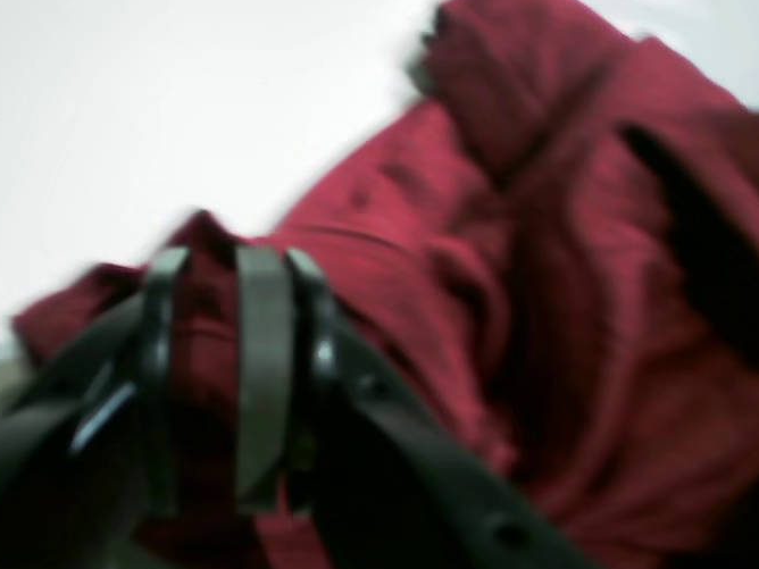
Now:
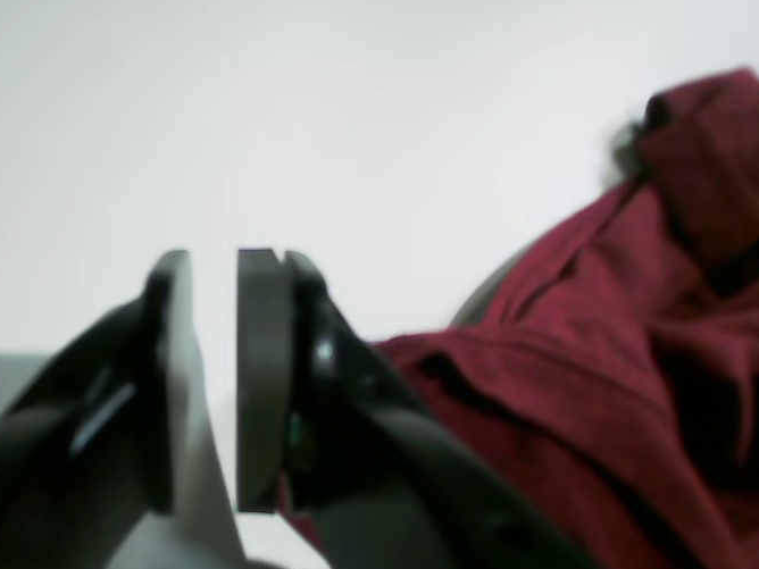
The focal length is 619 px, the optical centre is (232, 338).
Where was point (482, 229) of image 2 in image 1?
[267, 159]
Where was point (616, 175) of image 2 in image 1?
[408, 89]
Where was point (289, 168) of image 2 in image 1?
[53, 110]
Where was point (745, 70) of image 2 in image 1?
out of view
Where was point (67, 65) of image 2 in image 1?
out of view
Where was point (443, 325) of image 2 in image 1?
hidden
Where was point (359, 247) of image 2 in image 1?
[134, 189]
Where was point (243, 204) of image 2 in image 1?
[2, 155]
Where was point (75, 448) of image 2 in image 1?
on the gripper
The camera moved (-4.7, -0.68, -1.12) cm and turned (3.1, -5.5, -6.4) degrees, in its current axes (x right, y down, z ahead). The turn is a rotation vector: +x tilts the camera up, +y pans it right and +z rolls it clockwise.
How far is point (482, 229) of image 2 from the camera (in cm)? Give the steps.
Match in image 1: (267, 159)
Lens distortion: small
Corrected for the turn = (267, 159) rotated by (-3.1, 5.5, 6.4) degrees = (344, 201)
Shift in x = 344 - 482 = -138 px
Pixels from centre = 344 - 232 = 112 px
Depth = (focal length * move right - pixels from centre * move ahead) / shift = (619 * (-4.7) - 112 * (-1.12)) / (-138) = (-2909.3 - (-125.44)) / (-138) = -2783.86 / (-138) = 20.2 cm
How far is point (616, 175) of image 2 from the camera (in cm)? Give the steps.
Match in image 1: (408, 89)
Lens distortion: small
Corrected for the turn = (408, 89) rotated by (-3.1, 5.5, 6.4) degrees = (496, 144)
Shift in x = 496 - 616 = -120 px
Pixels from centre = 496 - 232 = 264 px
Depth = (focal length * move right - pixels from centre * move ahead) / shift = (619 * (-4.7) - 264 * (-1.12)) / (-120) = (-2909.3 - (-295.68)) / (-120) = -2613.62 / (-120) = 21.8 cm
